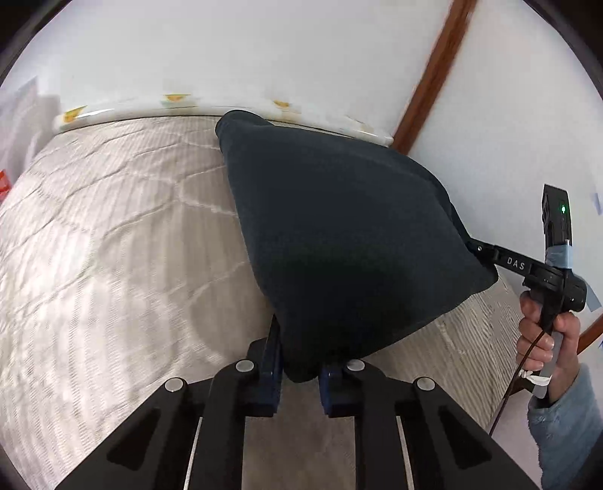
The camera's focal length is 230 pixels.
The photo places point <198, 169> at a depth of twenty-five centimetres.
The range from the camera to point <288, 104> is forty-five centimetres.
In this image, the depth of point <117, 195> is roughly eighteen centimetres.
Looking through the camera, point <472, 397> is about fifteen centimetres away.
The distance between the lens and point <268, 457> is nine centimetres.
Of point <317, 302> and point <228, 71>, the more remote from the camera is point <228, 71>.
